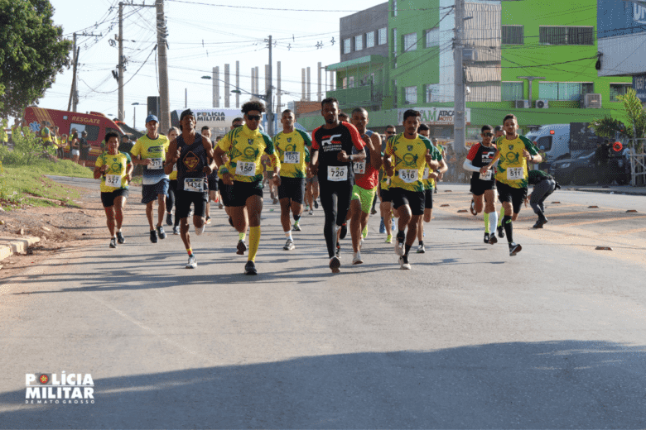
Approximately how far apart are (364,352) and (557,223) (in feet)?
38.2

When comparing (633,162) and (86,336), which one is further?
(633,162)

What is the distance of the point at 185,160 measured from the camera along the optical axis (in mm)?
9625

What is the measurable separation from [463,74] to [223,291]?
27.5m

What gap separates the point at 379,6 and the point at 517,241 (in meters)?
53.7

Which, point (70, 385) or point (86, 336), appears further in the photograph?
point (86, 336)

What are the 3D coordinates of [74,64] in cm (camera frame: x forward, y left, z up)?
(5516, 1763, 1065)

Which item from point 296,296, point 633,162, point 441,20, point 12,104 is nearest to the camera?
point 296,296

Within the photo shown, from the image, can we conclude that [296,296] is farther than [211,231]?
No

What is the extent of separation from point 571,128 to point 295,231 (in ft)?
74.5

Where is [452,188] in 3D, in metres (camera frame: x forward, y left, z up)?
(32.75, -5.45, 1.13)

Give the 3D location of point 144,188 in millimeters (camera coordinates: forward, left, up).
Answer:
(12562, 2880, 421)

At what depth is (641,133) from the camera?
30266 mm

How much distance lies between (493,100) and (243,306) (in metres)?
48.7

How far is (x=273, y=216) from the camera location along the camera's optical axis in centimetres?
1792

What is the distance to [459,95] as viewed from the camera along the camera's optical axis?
110 feet

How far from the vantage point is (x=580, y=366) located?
5.00 m

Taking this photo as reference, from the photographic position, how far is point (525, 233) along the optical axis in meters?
14.2

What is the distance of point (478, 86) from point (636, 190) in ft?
88.6

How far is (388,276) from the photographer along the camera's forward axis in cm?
893

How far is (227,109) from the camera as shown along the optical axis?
128 ft

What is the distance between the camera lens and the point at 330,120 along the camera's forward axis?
9180 mm

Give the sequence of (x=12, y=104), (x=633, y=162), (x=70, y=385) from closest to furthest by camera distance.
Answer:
(x=70, y=385), (x=633, y=162), (x=12, y=104)
